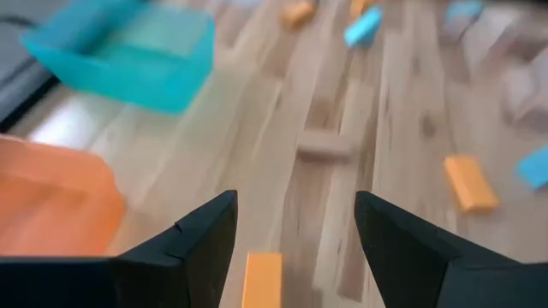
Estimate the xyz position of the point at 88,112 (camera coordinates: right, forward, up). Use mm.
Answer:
(-226, 332, 53)

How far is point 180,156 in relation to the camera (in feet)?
0.998

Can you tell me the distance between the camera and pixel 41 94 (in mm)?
336

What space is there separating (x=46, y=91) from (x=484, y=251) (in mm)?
445

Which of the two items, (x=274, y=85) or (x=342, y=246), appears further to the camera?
(x=274, y=85)

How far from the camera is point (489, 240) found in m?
0.270

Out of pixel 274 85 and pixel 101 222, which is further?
pixel 274 85

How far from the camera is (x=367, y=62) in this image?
41.1cm

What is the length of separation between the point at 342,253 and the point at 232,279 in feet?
0.336

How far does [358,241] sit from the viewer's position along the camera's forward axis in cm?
26.3

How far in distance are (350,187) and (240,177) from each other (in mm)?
117

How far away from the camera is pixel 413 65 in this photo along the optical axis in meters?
0.413

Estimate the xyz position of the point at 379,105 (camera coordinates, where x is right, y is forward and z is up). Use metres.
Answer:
(0.136, 0.363, 0.067)

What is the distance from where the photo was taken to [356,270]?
0.816 ft

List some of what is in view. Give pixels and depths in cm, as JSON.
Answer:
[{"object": "orange bin", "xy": [51, 205], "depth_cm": 26.6}]

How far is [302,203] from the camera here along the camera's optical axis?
0.282 metres

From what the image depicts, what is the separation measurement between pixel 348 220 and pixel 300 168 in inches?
2.87
